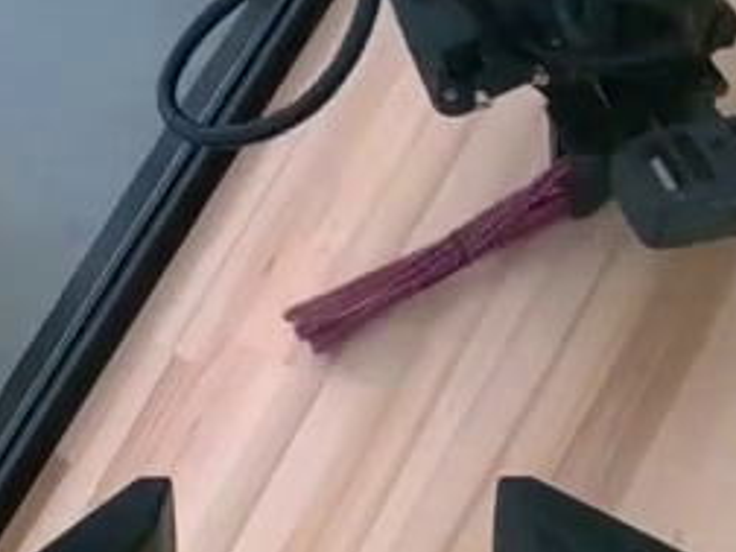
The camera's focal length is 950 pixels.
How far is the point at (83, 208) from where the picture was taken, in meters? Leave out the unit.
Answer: 1.950
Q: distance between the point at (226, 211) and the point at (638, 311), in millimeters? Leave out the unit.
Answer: 231
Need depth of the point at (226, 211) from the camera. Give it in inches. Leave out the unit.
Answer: 20.7
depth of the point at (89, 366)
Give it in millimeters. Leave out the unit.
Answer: 503
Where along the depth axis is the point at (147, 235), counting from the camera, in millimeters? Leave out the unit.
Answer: 524
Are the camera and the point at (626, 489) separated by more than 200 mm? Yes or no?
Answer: yes
